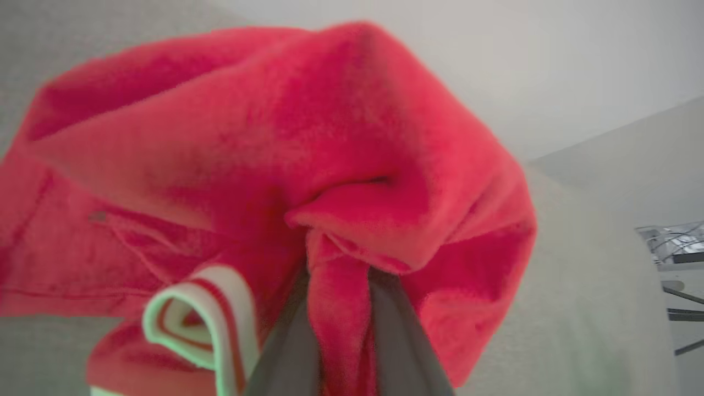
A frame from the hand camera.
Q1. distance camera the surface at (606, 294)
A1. 314 millimeters

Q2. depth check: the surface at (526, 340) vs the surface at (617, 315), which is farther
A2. the surface at (617, 315)

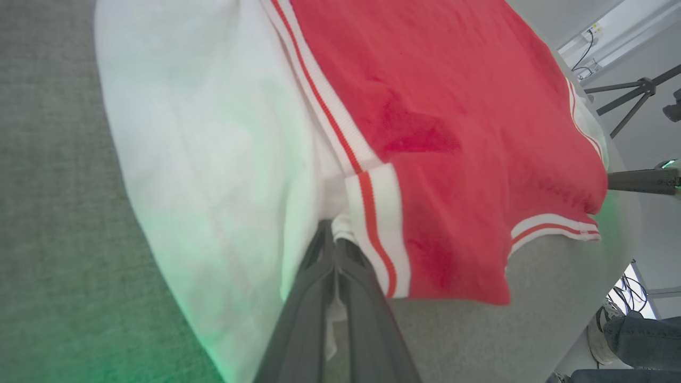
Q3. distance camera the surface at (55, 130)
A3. 70 millimeters

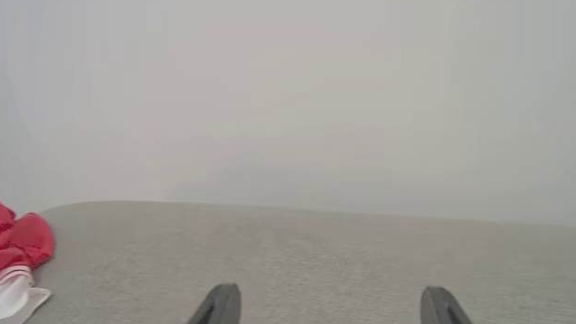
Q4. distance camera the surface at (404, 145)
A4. 586 millimeters

